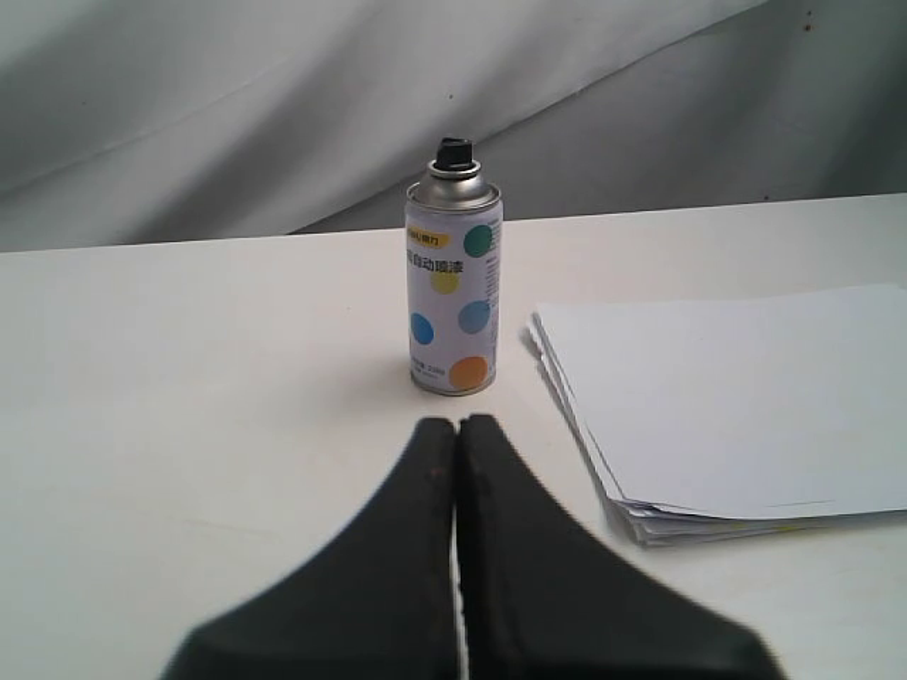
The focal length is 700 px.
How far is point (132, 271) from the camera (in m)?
0.626
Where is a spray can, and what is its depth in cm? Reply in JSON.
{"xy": [455, 211], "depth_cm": 40.4}
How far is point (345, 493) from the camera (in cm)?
38.2
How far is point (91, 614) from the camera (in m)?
0.318
